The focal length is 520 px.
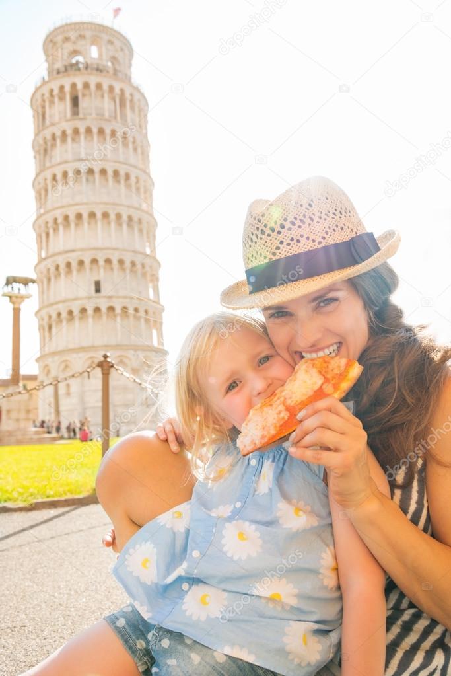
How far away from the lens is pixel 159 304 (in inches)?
1539

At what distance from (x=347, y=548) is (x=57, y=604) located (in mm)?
1822

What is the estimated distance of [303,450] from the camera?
111 centimetres

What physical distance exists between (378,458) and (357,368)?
262 mm

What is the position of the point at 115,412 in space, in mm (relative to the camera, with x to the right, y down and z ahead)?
(-7102, 4805, 33250)

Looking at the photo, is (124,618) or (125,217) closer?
(124,618)

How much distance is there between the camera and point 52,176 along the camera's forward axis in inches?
1476

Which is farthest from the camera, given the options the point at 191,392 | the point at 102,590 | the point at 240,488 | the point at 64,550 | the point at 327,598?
the point at 64,550

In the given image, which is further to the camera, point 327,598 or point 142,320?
point 142,320

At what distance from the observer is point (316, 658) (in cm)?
122

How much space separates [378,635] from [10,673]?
1.36 m

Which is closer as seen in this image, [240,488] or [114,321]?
[240,488]

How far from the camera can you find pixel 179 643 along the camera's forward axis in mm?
1244

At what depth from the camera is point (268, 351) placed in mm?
1616

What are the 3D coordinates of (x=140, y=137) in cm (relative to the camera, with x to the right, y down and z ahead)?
(-645, -1532, 3941)

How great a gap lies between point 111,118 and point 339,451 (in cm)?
4091

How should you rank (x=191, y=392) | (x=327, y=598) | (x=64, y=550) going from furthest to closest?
(x=64, y=550) > (x=191, y=392) > (x=327, y=598)

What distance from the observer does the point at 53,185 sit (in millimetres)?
37562

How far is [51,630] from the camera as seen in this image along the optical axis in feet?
7.07

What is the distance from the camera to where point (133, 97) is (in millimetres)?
39156

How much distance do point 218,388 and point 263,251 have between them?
46 cm

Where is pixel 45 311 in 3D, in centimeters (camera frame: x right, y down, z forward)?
(-1274, -187, 3662)

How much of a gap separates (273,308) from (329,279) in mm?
229
